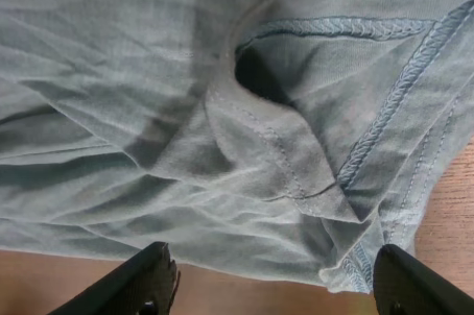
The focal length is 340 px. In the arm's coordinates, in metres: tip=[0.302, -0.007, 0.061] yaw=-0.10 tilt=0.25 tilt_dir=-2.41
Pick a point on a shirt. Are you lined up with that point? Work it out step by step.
Shirt: pixel (360, 262)
Spot straight below the gripper: (300, 128)
Gap right in the picture ≈ 0.035 m
Gap up in the picture ≈ -0.061 m
Picture right, in the arm's axes = (cos(yaw), sin(yaw)) = (cos(-0.10), sin(-0.10)) = (0.995, -0.100)
Picture up, in the arm's axes = (-sin(yaw), cos(yaw)) = (0.100, 0.995)
Move = gap right * picture right + gap up * picture up = 0.035 * (0.995, -0.100) + (-0.061) * (0.100, 0.995) = (0.029, -0.064) m
Target = tip + move = (0.302, -0.007) + (0.029, -0.064) = (0.331, -0.071) m
Distance to move = sqrt(0.029^2 + (-0.064)^2) = 0.070 m
Lined up (within 0.02 m)? 0.070 >= 0.02, so no
